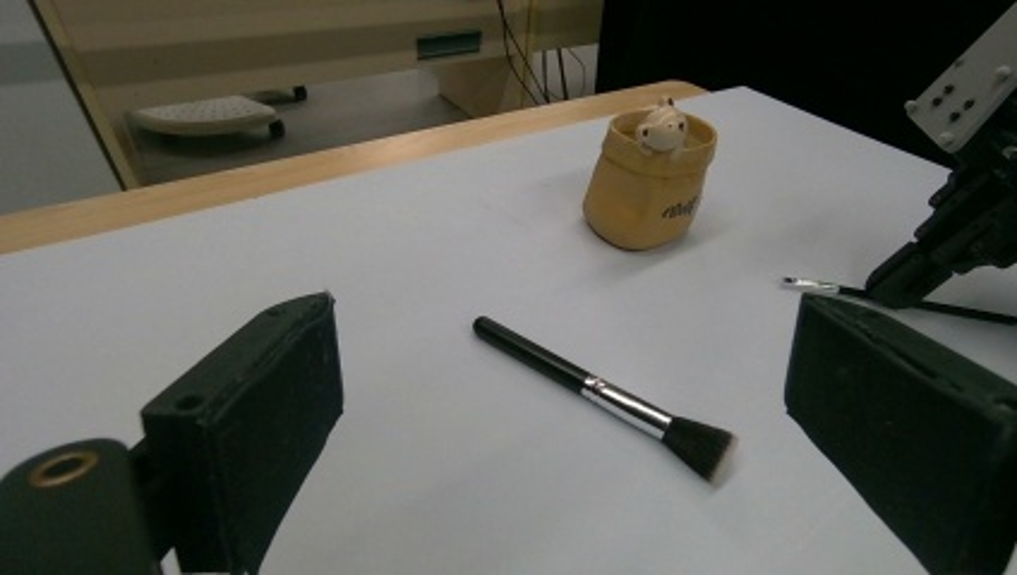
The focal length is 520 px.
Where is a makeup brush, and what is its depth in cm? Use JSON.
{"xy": [696, 442], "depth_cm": 24.0}
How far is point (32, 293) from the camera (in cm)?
30.6
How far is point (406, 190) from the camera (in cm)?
42.4
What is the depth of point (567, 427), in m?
0.258
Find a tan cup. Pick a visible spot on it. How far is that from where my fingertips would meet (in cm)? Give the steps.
Where the fingertips would meet: pixel (553, 322), depth: about 11.4 cm
Tan cup: pixel (641, 204), depth: about 35.0 cm
Ahead = object depth - fingertip depth = 35.0 - 11.4 = 23.6 cm
Right of the fingertips: about 7.9 cm
Down from the fingertips: about -6.3 cm
Straight-line distance = sqrt(ahead^2 + right^2 + down^2) = sqrt(23.6^2 + 7.9^2 + (-6.3)^2) = 25.7 cm
